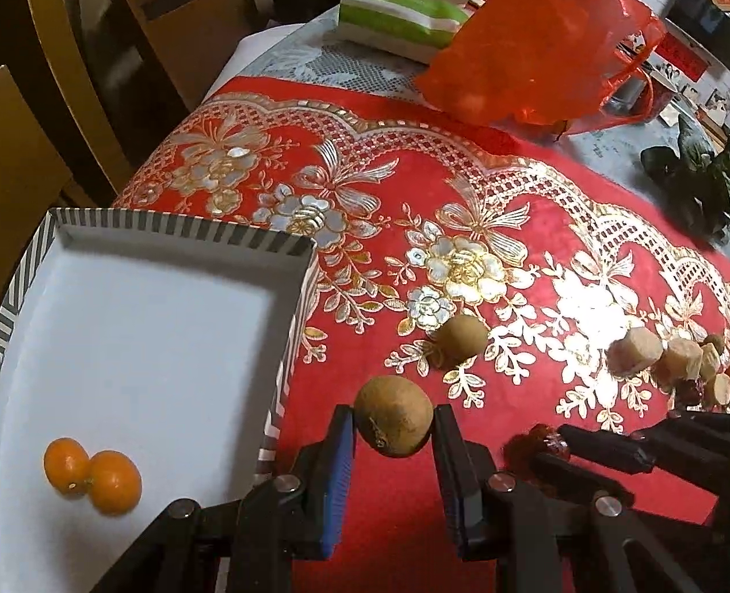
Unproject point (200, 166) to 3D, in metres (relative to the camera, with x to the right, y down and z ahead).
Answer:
(-0.133, -0.106, 0.249)

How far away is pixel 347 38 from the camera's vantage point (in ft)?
1.19

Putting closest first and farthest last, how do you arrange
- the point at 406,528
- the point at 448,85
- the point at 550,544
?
the point at 550,544
the point at 406,528
the point at 448,85

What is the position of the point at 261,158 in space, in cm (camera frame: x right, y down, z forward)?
(-8.2, -10.9, 25.4)

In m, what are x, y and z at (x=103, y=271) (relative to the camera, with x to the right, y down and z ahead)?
(-0.188, -0.022, 0.202)

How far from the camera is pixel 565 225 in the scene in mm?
246

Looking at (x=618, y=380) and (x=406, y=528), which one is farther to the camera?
(x=618, y=380)

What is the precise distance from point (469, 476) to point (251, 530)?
5.3 centimetres

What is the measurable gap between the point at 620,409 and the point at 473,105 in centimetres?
27.8

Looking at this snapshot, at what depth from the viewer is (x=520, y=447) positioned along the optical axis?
17.0 cm

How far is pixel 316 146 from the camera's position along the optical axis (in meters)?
0.26

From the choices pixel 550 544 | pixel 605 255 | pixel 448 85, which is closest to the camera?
pixel 550 544

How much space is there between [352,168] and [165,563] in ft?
0.84

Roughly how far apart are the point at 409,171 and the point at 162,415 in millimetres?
234

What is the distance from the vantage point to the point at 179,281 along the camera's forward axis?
201 millimetres

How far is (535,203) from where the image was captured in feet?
0.83

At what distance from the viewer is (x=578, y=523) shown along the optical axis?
5.7 cm

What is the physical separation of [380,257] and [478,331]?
0.08 metres

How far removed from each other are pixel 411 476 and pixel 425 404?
0.251ft

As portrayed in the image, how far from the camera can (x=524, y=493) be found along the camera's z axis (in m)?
0.07

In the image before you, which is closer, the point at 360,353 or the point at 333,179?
the point at 360,353

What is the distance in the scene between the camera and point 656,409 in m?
0.18
